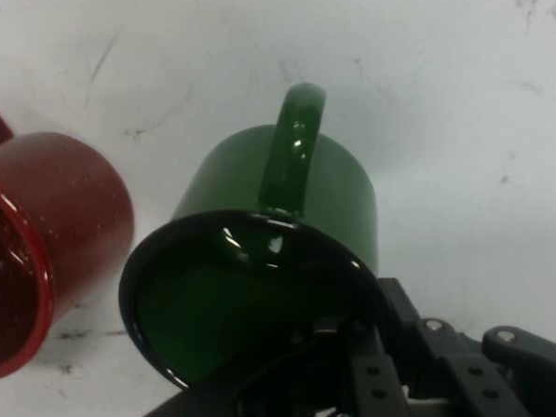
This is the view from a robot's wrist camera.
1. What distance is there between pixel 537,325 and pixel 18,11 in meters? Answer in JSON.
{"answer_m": 0.304}
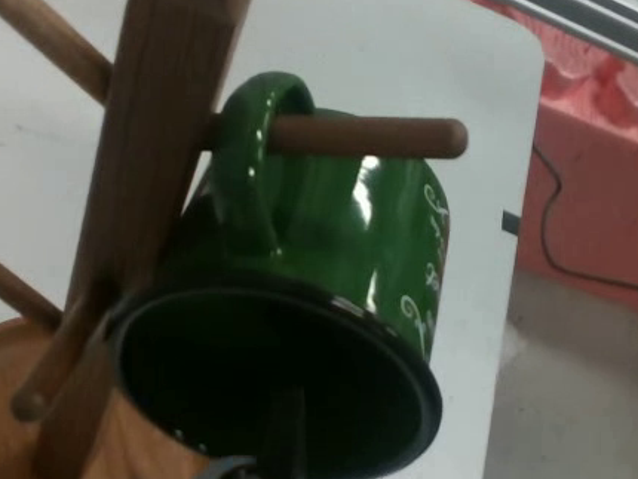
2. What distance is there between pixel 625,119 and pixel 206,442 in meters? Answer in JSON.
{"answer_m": 0.964}
